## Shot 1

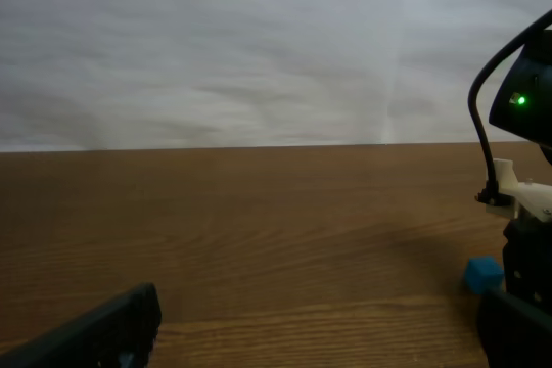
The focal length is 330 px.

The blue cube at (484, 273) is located 0.30 meters from the end effector's fingertips.
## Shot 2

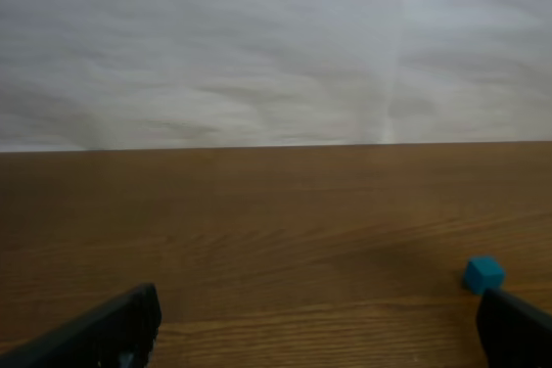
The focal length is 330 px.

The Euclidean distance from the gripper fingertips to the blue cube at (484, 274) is 0.29 meters.
